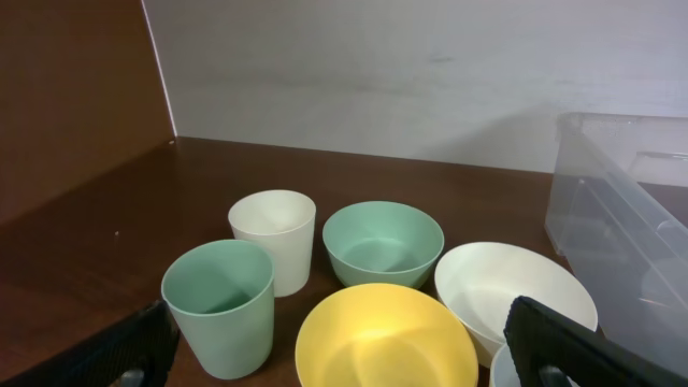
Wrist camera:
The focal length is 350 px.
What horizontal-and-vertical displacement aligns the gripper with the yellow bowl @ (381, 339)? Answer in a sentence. Shift 3 cm right and 16 cm down.
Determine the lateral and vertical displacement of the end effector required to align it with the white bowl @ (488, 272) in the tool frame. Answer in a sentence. The gripper should go 14 cm right and 15 cm down.
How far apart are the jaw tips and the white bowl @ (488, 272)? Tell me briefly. Close to 29 cm.
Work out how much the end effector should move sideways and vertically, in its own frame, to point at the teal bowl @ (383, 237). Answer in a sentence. Aligning the claw with the teal bowl @ (383, 237) in the gripper's frame takes 4 cm right and 15 cm down.
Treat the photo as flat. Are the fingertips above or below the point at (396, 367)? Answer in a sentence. The fingertips appear above the point at (396, 367) in the photo.
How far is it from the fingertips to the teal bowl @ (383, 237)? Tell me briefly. Approximately 32 cm.
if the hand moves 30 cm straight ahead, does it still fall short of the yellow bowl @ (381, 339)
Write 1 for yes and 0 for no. 0
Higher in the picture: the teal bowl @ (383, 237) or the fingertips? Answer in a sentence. The teal bowl @ (383, 237) is higher in the picture.
